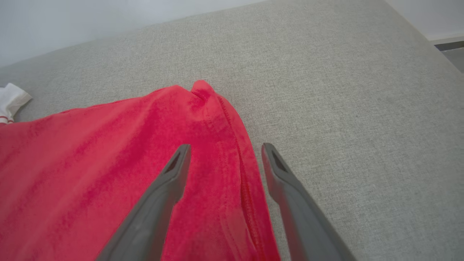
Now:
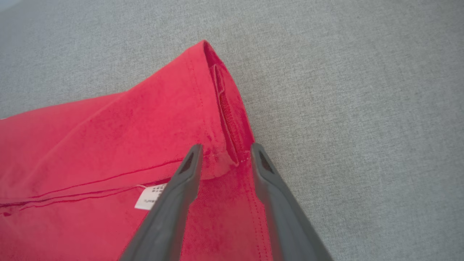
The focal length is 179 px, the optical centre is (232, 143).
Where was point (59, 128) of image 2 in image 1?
[55, 201]
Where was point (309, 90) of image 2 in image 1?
[316, 185]
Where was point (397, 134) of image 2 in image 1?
[402, 235]
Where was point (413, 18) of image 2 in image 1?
[405, 120]
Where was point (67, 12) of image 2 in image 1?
[84, 77]
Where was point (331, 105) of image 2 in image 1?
[338, 202]
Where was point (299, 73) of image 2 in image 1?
[306, 167]
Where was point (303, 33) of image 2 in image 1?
[308, 128]
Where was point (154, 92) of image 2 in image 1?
hidden
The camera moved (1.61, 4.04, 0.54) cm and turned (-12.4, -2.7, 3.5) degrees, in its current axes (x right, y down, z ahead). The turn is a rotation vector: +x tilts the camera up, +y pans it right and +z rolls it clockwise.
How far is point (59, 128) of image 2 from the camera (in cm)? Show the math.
In image 1: (55, 201)
Lens distortion: too large to triangulate
Depth by eye ≈ 16.4 cm
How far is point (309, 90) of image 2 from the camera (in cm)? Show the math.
In image 1: (316, 185)
Lens distortion: small
Corrected for the turn = (316, 185) rotated by (12.4, 2.7, -3.5) degrees = (326, 141)
Parallax in y = 141 − 90 = 51 px
Pixels from centre = 141 − 143 = -2 px
Depth = (focal length × move down − pixels from centre × move ahead) / parallax = (179 × 4.04 − (-2) × 0.54) / 51 = (723.16 − (-1.08)) / 51 = 724.24 / 51 = 14.2 cm
